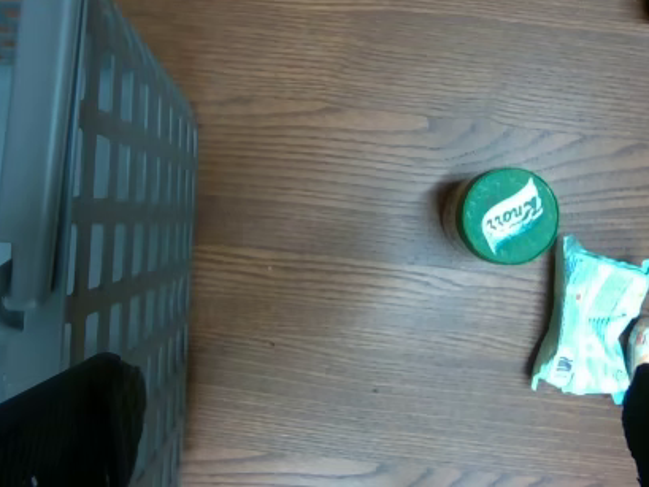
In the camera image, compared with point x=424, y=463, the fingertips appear higher.
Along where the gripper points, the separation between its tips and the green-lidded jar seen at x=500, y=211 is 0.228 metres.
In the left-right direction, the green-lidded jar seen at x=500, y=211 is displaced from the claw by 0.080 metres right.
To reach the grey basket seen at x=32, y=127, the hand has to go left.
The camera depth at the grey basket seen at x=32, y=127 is 0.148 metres.
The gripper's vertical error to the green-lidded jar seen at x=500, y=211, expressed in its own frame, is 0.081 metres down.
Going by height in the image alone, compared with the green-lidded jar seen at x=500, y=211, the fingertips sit lower.
